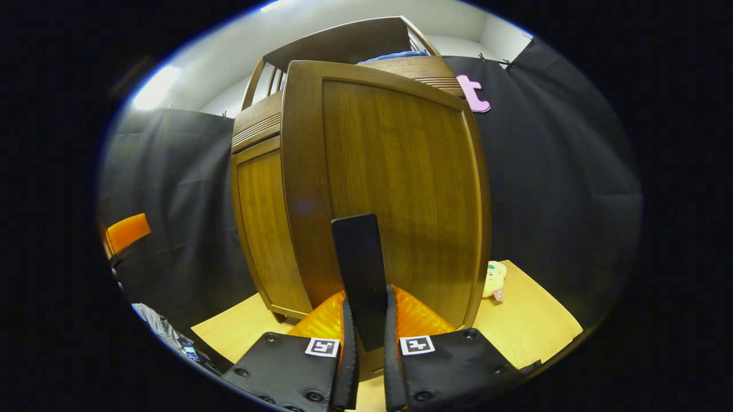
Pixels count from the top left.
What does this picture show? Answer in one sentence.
A gripper holds a flat, dark object in front of a wooden cabinet, seen through a fisheye lens.
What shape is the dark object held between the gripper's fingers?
A flat, long rectangle
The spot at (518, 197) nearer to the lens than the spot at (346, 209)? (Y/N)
N.
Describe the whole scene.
A brown wooden cabinet with paneled sides stands in the middle of the view, with black cloth hung on both sides of it. A gripper with orange parts and black-and-white markers reaches in from the bottom, holding a dark, flat object. A pale yellow toy sits on a light wooden surface to the right, and a pink letter-like shape hangs near the top of the cloth.
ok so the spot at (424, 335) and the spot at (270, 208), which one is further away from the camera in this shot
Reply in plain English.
Between the spot at (270, 208) and the spot at (424, 335), the one that lies farther from the camera is the spot at (270, 208).
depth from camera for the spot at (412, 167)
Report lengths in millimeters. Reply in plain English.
The spot at (412, 167) is at a depth of 177 mm.
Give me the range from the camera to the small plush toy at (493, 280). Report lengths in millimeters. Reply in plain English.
The distance from the camera to the small plush toy at (493, 280) is 470 mm.
